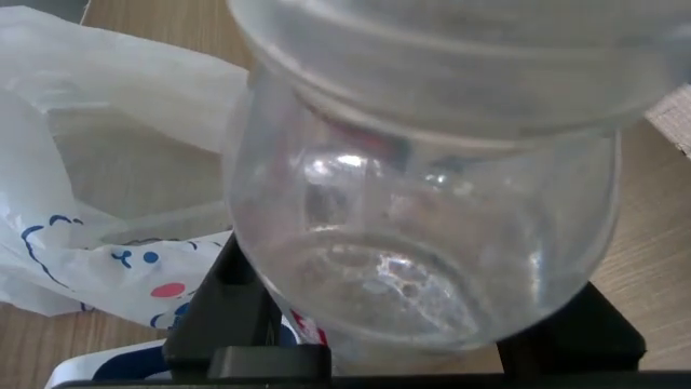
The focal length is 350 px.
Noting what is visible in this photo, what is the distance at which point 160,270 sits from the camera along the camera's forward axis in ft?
0.502

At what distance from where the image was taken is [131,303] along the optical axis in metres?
0.155

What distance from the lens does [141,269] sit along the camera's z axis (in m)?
0.150

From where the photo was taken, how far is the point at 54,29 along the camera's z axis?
19.9 cm

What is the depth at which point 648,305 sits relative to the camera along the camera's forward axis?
22.3 centimetres

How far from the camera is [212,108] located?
0.273m

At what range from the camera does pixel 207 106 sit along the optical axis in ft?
0.892

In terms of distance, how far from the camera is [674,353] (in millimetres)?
208

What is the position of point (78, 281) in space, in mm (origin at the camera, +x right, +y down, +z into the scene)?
(-107, 36, 140)

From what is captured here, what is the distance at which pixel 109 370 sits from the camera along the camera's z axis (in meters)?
0.202

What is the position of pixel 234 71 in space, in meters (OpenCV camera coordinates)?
(-0.088, -0.097, 0.282)

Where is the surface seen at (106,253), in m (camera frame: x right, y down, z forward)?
(-0.099, 0.025, 0.145)
